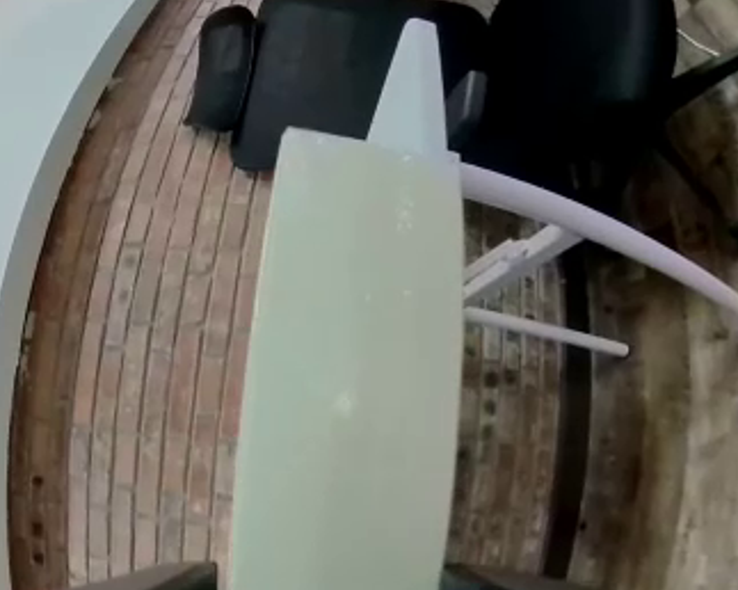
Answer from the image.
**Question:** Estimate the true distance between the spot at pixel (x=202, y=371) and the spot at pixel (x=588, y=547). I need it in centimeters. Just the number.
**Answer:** 97.8

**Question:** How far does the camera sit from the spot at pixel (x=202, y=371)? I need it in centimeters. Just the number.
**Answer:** 66.0

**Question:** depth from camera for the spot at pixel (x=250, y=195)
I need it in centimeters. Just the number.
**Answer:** 82.4

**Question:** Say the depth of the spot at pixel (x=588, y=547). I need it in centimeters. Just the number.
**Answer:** 60.4

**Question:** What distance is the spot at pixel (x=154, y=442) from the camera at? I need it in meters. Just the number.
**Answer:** 0.585

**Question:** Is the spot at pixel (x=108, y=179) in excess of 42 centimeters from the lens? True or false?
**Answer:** True.

